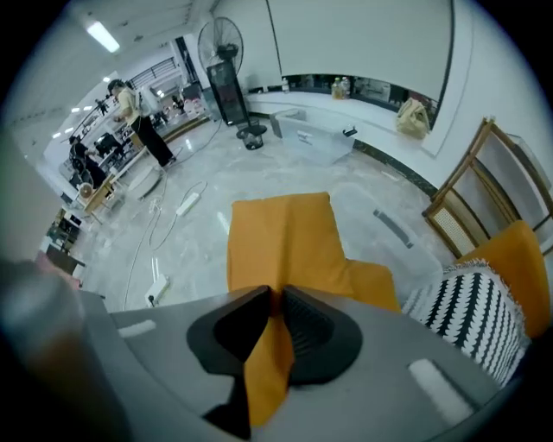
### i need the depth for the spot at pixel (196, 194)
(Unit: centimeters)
94.5 cm

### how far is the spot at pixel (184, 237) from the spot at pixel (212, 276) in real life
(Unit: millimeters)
363 mm

